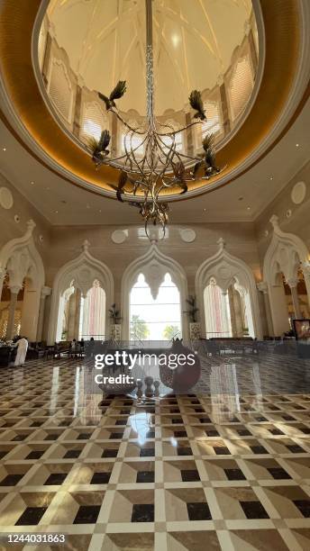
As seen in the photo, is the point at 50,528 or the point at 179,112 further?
the point at 179,112

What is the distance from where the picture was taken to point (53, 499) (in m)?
1.70

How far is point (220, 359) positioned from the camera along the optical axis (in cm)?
908

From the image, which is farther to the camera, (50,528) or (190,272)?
(190,272)

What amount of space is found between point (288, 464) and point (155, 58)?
1353 centimetres

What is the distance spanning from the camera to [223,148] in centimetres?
851

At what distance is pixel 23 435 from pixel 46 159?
26.5ft

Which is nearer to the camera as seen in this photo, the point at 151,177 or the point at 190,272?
the point at 151,177

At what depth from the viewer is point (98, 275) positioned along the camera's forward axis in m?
12.2

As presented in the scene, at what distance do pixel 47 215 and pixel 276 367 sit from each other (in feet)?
36.9

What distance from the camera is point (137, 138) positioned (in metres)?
11.1

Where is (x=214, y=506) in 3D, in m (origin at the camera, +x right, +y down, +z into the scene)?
(0.39, 1.53, 1.63)

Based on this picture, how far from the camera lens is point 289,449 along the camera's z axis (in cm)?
235

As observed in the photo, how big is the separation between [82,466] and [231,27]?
1228cm

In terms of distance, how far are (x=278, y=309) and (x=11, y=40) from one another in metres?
12.1

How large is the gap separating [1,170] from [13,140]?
68.5 inches

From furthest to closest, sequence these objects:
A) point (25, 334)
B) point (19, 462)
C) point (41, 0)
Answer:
1. point (25, 334)
2. point (41, 0)
3. point (19, 462)

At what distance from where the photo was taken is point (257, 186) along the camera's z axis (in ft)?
32.3

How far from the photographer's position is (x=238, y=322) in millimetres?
16875

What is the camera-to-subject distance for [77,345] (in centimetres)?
1048

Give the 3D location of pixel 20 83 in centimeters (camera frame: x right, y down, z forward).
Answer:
(-340, -485, 622)

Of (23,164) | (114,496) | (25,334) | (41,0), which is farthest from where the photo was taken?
(25,334)

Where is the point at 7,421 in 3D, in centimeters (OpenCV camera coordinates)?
(-189, 187, 316)
